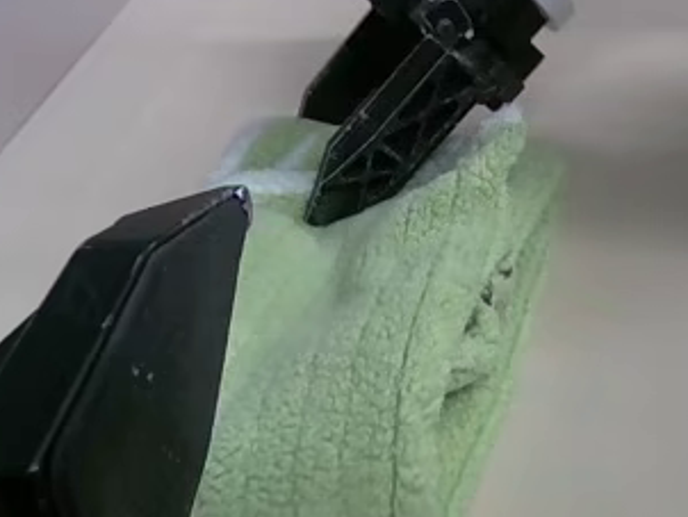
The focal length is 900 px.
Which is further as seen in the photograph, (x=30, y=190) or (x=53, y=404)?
(x=30, y=190)

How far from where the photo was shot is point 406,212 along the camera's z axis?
0.28m

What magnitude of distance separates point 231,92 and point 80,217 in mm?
87

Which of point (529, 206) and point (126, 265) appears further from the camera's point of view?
point (529, 206)

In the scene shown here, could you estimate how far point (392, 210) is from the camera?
28.2cm

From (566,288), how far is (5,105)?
29.0 centimetres

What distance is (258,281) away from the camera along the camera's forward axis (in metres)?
0.28

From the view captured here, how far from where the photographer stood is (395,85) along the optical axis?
0.947 ft

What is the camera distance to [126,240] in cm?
8.2

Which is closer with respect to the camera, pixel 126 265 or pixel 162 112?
pixel 126 265

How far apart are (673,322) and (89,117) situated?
276mm

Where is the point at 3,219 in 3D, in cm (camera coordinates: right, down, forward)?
(-13.6, -1.7, 38.6)

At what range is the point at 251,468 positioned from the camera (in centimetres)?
23.4

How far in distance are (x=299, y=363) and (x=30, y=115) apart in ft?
0.83

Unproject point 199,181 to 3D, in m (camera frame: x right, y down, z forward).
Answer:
(-0.057, -0.032, 0.372)

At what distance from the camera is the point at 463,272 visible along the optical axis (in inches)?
10.19

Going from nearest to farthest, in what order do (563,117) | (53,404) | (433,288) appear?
1. (53,404)
2. (433,288)
3. (563,117)

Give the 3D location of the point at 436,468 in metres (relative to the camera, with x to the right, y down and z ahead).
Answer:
(0.023, 0.051, 0.226)

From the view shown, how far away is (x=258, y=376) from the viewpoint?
24.9 centimetres

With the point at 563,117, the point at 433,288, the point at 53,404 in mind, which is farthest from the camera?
the point at 563,117

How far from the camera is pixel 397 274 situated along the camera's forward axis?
0.852 ft

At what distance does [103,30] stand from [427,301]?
30.4cm
